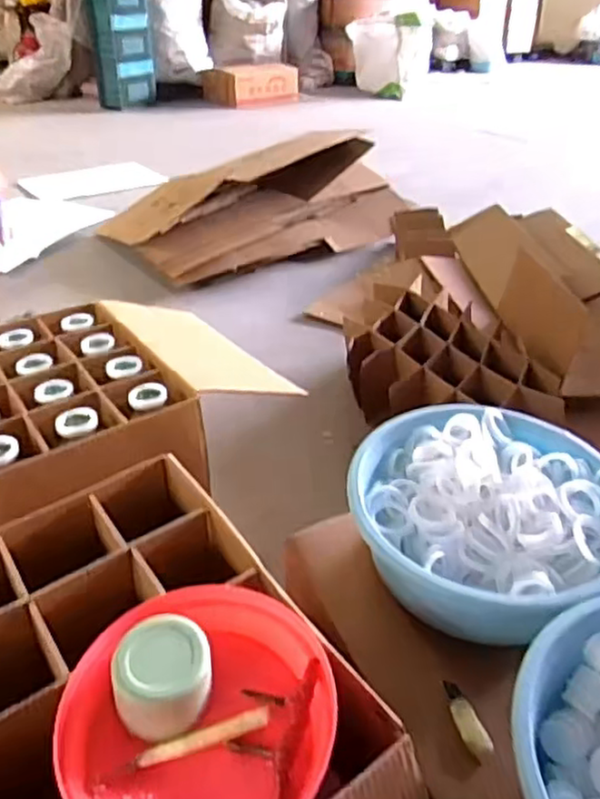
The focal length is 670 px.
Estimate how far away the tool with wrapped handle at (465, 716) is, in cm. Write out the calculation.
Opposite edges: (444, 683), (486, 757)
Real size ≈ 10.1 cm
Size in pixels = √((486 − 444)² + (757 − 683)²) = 85 px
Depth = focal length × real size / size in pixels = 670 × 10.1 / 85 = 79.6 cm
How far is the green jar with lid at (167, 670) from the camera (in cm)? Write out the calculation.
Opposite edges: (161, 614), (161, 742)
Real size ≈ 11.6 cm
Size in pixels = 742 − 614 = 128 px
Depth = focal length × real size / size in pixels = 670 × 11.6 / 128 = 60.7 cm
